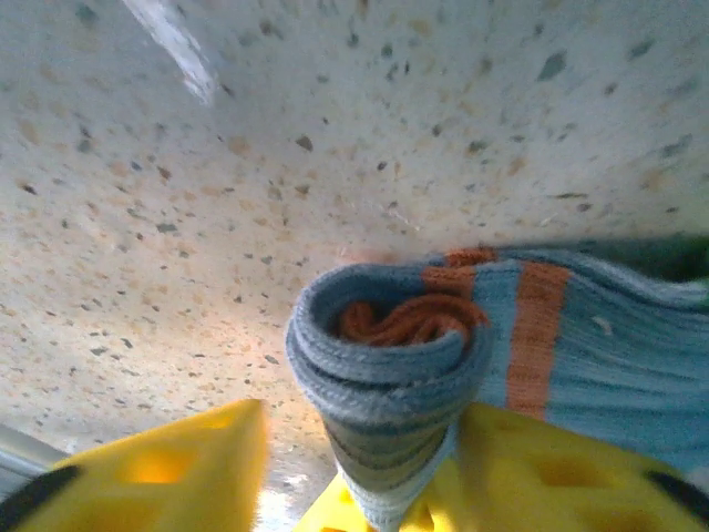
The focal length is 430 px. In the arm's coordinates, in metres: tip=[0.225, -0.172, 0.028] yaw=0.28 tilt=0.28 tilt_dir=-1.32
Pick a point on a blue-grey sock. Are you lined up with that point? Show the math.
Blue-grey sock: at (388, 356)
Where the gripper would land: (360, 423)
Offset right in the image ≈ 0.004 m
Offset up in the image ≈ 0.029 m
Image right, in the arm's axes = (cos(yaw), sin(yaw)) = (cos(0.28), sin(0.28)) = (0.961, 0.276)
Image up, in the arm's axes = (-sin(yaw), cos(yaw)) = (-0.276, 0.961)
Move = offset right × image right + offset up × image up = 0.004 × (0.961, 0.276) + 0.029 × (-0.276, 0.961) = (-0.004, 0.029) m
New position = tip + move = (0.225, -0.172) + (-0.004, 0.029) = (0.221, -0.143) m
Distance to move = √((-0.004)² + 0.029²) = 0.029 m
Lined up (within 0.02 m)? 0.029 ≥ 0.02, so no
